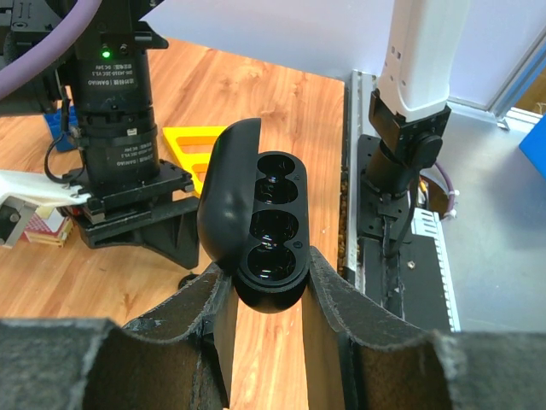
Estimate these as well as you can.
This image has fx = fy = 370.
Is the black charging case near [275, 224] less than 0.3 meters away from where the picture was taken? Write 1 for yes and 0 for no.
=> 1
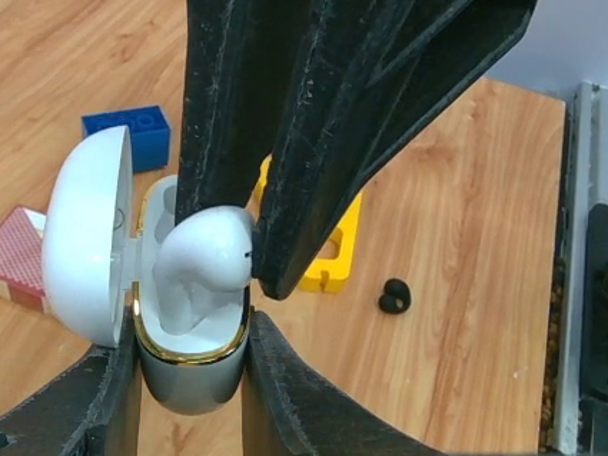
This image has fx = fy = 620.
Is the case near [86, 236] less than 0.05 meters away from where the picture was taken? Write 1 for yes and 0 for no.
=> 0
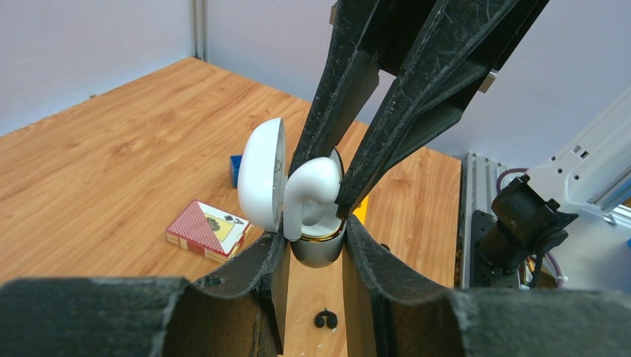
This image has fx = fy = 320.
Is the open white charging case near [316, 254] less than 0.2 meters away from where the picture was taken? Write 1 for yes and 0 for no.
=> 1
